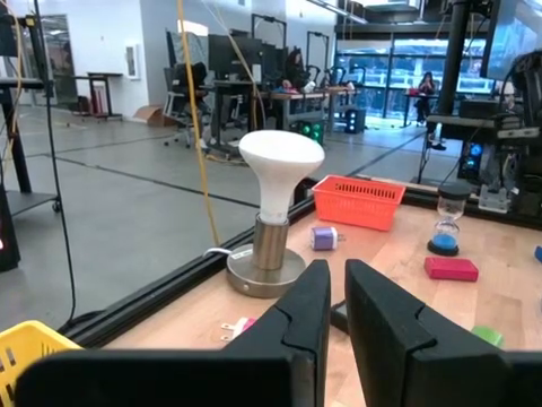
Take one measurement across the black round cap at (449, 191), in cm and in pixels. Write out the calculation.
Real span ≈ 4.5 cm
Endpoints: (438, 191), (470, 191)
Apparent span = 470 − 438 = 32 px
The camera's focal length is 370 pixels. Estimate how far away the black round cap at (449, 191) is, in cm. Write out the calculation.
Depth = focal length × real span / apparent span = 370 × 4.5 / 32 = 52.0 cm
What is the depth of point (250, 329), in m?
0.065
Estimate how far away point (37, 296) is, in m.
1.723
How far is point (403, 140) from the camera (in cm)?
464.9
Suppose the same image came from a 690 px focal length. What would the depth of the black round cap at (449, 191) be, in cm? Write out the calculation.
Depth = focal length × real span / apparent span = 690 × 4.5 / 32 = 97.0 cm
